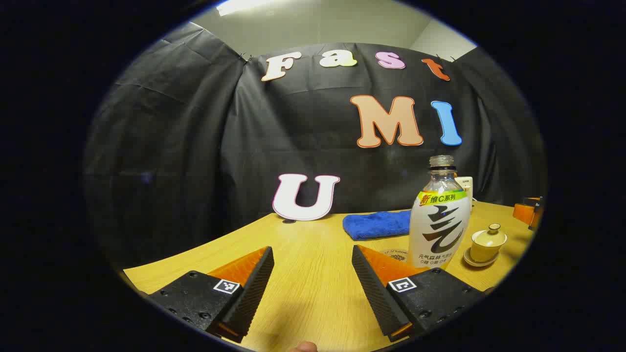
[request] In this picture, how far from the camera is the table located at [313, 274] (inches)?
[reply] about 8.8 in
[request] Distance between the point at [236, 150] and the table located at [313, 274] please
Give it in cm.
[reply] about 70.5 cm
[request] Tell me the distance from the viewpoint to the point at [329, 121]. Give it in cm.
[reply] about 71.8 cm
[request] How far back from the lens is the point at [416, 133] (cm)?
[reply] about 65.3 cm
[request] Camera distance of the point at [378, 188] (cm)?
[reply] about 70.2 cm
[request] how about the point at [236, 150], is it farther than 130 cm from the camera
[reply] nope
